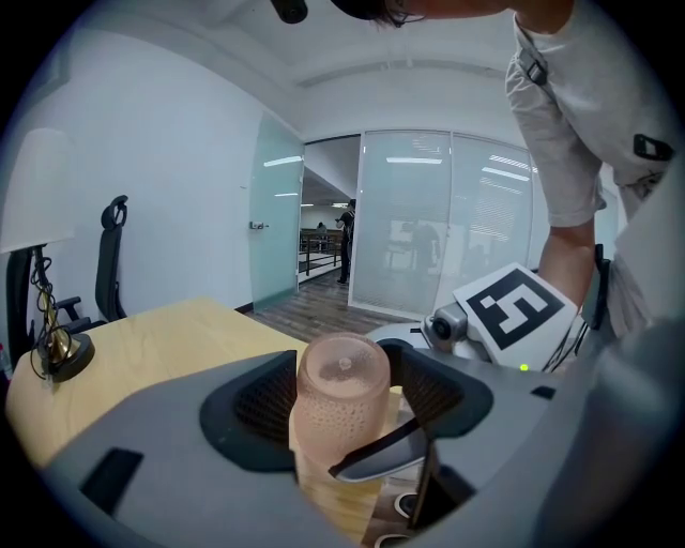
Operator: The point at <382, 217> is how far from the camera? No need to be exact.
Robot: 70 in.
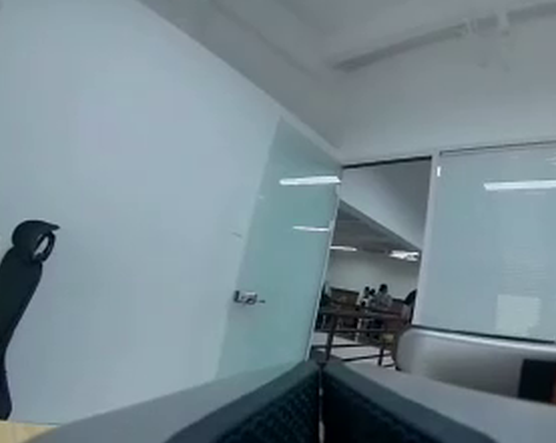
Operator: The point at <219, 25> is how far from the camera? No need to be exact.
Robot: 74 in.
